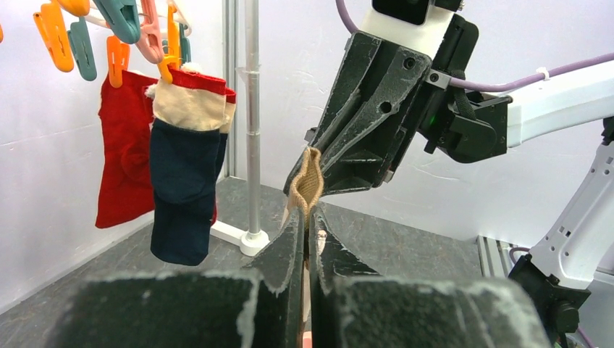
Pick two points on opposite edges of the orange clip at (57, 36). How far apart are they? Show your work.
True size ≈ 2.4 cm
Opposite edges: (43, 40), (67, 34)
Size in pixels = √((67 - 43)² + (40 - 34)²) = 25 px
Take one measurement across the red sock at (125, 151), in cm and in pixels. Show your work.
True size ≈ 21.3 cm
Opposite edges: (124, 222), (128, 72)
Size in pixels = √((128 - 124)² + (222 - 72)²) = 150 px
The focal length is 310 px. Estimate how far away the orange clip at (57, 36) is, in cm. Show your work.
Distance = focal length · true size / size in pixels = 310 · 2.4 / 25 = 29.8 cm
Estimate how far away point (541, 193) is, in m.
0.703
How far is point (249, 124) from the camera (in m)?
0.527
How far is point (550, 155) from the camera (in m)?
0.671
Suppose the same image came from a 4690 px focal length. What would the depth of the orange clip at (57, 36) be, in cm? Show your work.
Distance = focal length · true size / size in pixels = 4690 · 2.4 / 25 = 450.2 cm
